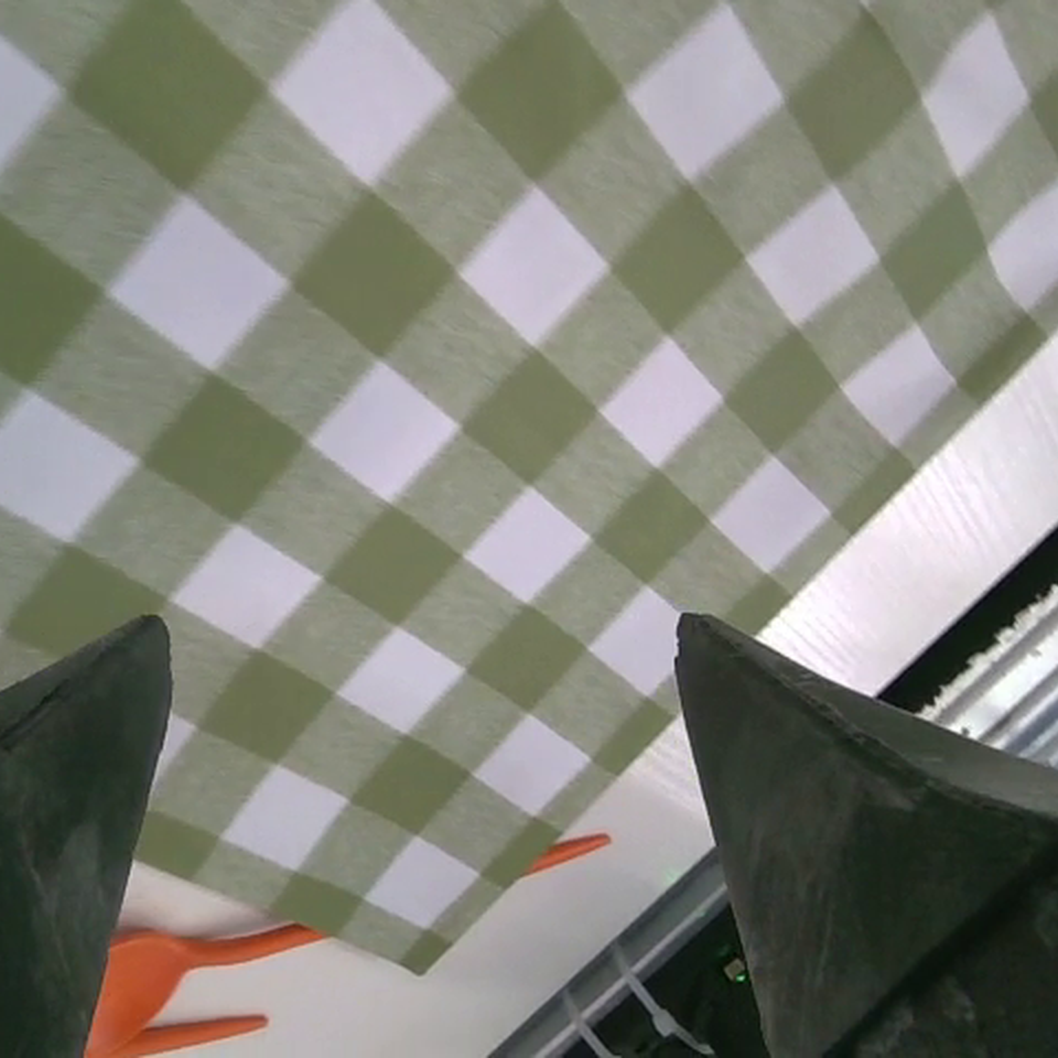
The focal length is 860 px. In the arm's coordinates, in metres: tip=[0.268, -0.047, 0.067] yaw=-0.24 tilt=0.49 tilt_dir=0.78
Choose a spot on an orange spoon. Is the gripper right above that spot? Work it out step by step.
Orange spoon: at (146, 968)
Going straight down, the gripper lands at: (358, 508)
Error right in the image ≈ -0.067 m
Error up in the image ≈ -0.127 m
Image right, in the arm's axes = (cos(yaw), sin(yaw)) = (cos(-0.24), sin(-0.24)) = (0.971, -0.238)
Image up, in the arm's axes = (-sin(yaw), cos(yaw)) = (0.238, 0.971)
Move = error right × image right + error up × image up = -0.067 × (0.971, -0.238) + (-0.127) × (0.238, 0.971) = (-0.095, -0.107) m
New position = tip + move = (0.268, -0.047) + (-0.095, -0.107) = (0.173, -0.154) m
Length of the move = √((-0.095)² + (-0.107)²) = 0.143 m
Lined up (within 0.02 m)? 0.143 ≥ 0.02, so no
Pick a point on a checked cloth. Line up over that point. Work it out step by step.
Checked cloth: at (411, 347)
Going straight down, the gripper lands at: (358, 508)
Error right in the image ≈ 0.014 m
Error up in the image ≈ 0.036 m
Image right, in the arm's axes = (cos(yaw), sin(yaw)) = (cos(-0.24), sin(-0.24)) = (0.971, -0.238)
Image up, in the arm's axes = (-sin(yaw), cos(yaw)) = (0.238, 0.971)
Move = error right × image right + error up × image up = 0.014 × (0.971, -0.238) + 0.036 × (0.238, 0.971) = (0.022, 0.032) m
New position = tip + move = (0.268, -0.047) + (0.022, 0.032) = (0.290, -0.015) m
Length of the move = √(0.022² + 0.032²) = 0.039 m
Already lined up (within 0.02 m)? 0.039 ≥ 0.02, so no
